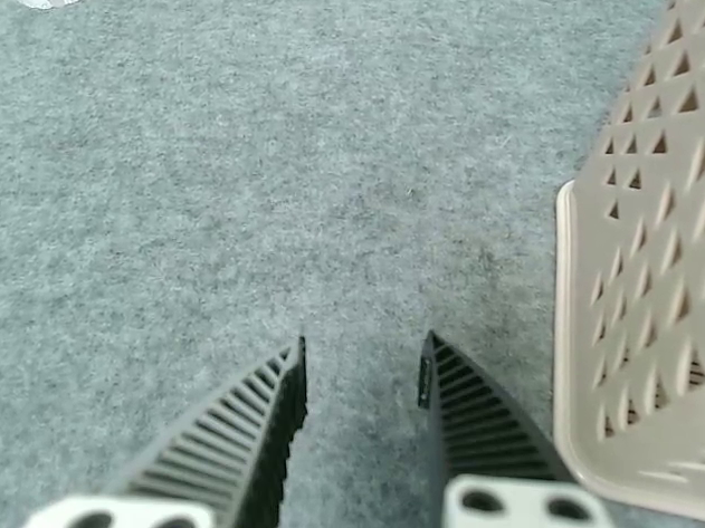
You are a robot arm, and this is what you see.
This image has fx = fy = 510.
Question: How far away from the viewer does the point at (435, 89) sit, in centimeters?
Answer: 24.0 cm.

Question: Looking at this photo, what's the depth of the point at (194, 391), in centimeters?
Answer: 16.8 cm.

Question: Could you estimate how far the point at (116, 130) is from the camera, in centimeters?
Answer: 21.5 cm.

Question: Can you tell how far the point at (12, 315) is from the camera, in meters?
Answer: 0.174 m.

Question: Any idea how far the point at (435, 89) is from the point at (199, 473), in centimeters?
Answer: 20.4 cm.

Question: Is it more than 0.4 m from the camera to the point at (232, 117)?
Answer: No.

